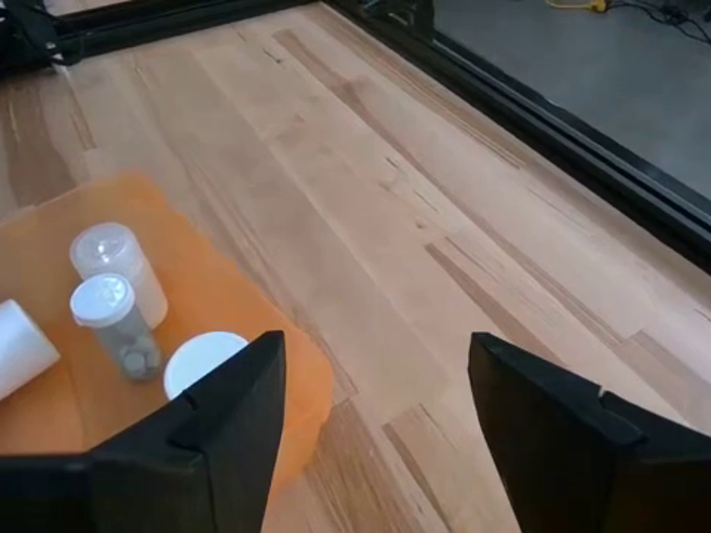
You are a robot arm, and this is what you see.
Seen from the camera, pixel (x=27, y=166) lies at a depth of 376mm.
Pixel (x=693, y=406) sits 246mm from the camera.
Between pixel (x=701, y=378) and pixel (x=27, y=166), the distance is 480mm.
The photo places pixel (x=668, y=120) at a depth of 2114mm.
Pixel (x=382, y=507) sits 213mm from the camera.
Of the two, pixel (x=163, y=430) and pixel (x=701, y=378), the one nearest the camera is pixel (x=163, y=430).
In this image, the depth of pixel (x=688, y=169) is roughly 1888mm.
